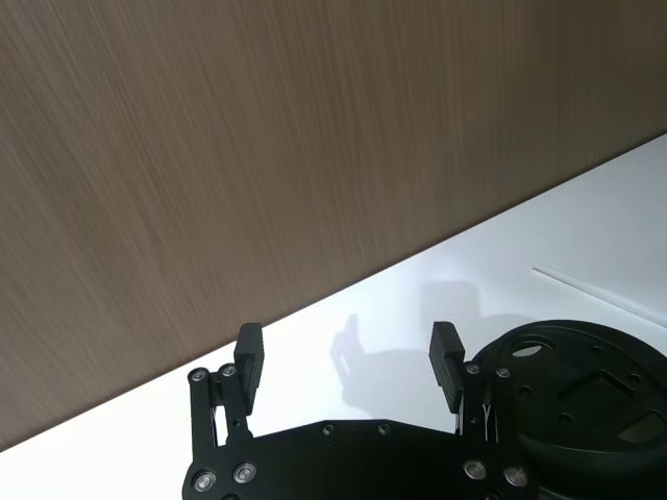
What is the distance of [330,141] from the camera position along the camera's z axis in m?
0.380

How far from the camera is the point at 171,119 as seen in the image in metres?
0.316

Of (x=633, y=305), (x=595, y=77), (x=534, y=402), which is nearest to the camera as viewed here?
(x=534, y=402)

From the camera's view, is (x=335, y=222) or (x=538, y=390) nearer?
(x=538, y=390)

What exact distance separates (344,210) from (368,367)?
157 millimetres

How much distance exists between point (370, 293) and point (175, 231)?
20.0cm

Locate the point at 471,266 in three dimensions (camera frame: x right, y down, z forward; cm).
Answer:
(14.5, 1.5, 42.8)

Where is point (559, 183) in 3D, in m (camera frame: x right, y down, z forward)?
(0.302, -0.091, 0.542)

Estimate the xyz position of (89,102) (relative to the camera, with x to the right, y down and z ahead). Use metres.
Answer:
(-0.173, -0.106, 0.289)

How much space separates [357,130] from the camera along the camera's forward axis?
0.388 metres

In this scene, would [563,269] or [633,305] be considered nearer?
[633,305]

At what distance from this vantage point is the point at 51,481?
313 millimetres

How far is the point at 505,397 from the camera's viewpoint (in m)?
0.140

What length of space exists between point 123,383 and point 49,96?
0.828 feet

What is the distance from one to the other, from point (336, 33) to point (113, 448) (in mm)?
388

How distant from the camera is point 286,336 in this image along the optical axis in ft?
1.310

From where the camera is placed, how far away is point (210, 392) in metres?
0.149

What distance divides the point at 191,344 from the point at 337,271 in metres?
0.163

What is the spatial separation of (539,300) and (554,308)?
0.62 inches

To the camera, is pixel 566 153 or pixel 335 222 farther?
pixel 566 153

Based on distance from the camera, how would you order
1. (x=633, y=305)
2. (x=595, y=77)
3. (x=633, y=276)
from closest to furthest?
1. (x=633, y=305)
2. (x=633, y=276)
3. (x=595, y=77)

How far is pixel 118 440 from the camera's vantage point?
0.334m

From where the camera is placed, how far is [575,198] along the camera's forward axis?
49.7cm
